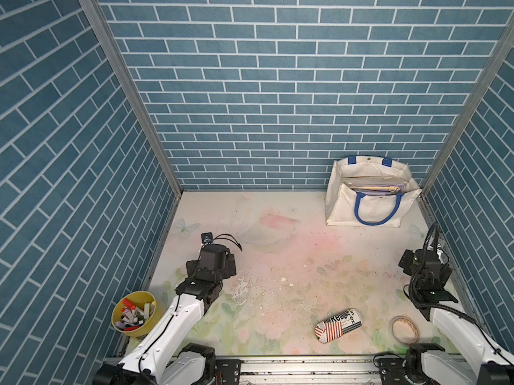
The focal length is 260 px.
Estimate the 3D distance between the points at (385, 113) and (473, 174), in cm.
39.0
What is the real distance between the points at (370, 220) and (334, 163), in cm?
26.8
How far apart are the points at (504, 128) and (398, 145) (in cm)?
35.1
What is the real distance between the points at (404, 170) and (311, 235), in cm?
45.5
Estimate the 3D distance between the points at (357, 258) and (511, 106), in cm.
68.4
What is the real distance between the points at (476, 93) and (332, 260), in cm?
77.4
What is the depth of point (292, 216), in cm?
114.9
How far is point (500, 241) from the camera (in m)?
0.815
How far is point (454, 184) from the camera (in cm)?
105.2
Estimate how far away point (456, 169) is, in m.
1.037
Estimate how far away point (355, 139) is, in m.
1.054
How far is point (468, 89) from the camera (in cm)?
90.3
